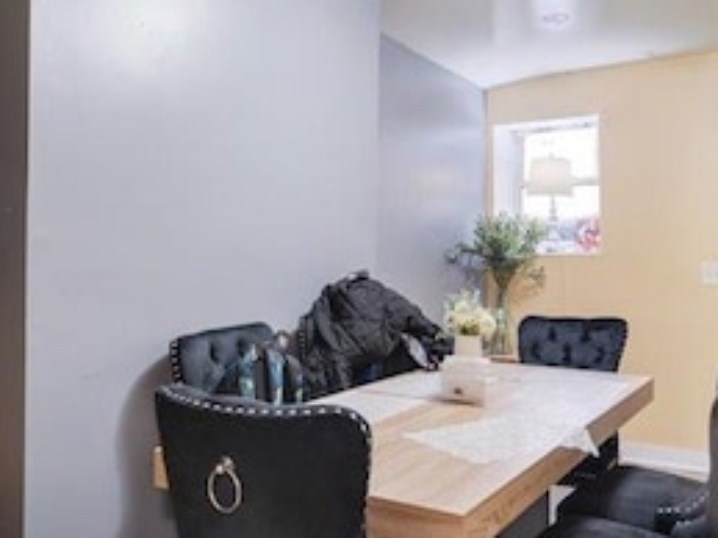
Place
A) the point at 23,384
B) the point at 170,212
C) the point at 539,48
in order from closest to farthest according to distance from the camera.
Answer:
the point at 23,384 < the point at 170,212 < the point at 539,48

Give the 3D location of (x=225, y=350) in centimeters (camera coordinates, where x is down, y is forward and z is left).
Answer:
(28, 236, 45)

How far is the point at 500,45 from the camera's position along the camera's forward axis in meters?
3.96

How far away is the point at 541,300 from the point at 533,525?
2.56 metres

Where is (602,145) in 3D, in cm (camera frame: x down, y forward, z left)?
(-86, 439, -172)

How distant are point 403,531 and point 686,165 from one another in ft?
11.9

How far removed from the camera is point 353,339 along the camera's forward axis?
2.80 meters

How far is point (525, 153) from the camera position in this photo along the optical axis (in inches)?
198

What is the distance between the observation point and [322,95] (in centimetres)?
294

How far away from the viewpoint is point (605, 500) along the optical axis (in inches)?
79.0

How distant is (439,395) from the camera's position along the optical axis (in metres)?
2.30

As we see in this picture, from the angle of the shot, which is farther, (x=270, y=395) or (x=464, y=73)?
(x=464, y=73)

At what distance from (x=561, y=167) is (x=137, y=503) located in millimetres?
3549

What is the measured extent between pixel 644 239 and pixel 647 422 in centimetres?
120

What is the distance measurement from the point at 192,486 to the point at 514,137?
4312 millimetres

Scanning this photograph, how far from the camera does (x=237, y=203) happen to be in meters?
2.52

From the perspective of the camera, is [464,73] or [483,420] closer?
[483,420]

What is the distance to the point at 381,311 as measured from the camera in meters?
2.92

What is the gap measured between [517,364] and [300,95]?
1.51 m

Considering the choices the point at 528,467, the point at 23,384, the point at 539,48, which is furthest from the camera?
the point at 539,48

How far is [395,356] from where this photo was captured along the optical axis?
296 centimetres

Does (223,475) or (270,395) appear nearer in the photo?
(223,475)

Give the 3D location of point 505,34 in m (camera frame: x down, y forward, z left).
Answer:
(-1.39, 3.76, -0.89)
